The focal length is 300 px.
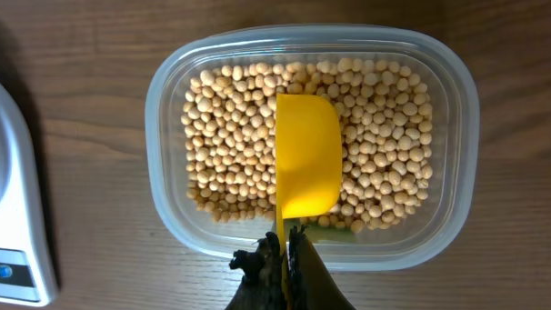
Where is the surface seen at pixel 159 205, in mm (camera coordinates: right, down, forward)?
(-63, 28, 161)

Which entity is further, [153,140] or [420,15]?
[420,15]

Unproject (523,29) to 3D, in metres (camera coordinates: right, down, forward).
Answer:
(0.155, -0.078, 0.182)

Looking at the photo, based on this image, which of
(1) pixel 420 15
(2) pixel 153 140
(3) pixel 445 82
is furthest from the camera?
(1) pixel 420 15

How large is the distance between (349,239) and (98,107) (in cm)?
21.5

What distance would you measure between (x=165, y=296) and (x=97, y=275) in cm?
6.6

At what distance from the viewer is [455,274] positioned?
0.706 ft

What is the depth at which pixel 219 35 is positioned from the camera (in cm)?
14.3

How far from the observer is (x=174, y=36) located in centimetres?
21.7

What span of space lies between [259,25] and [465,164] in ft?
0.50

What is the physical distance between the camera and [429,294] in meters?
0.22

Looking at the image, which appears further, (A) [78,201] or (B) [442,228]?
(A) [78,201]

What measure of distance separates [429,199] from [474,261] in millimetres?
102

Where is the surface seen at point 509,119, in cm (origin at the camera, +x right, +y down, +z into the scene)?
(15.5, -2.3, 19.2)

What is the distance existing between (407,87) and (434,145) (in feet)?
0.11

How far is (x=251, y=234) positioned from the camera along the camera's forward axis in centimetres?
17.0

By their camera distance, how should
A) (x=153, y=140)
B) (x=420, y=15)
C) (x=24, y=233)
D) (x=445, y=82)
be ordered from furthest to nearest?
(x=24, y=233) > (x=420, y=15) > (x=153, y=140) > (x=445, y=82)

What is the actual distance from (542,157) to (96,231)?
347 millimetres

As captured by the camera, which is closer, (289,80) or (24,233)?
(289,80)

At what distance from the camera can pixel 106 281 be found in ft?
0.88

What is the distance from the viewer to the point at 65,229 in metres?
0.26

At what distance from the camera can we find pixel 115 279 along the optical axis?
0.869 feet

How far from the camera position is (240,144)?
0.572 feet
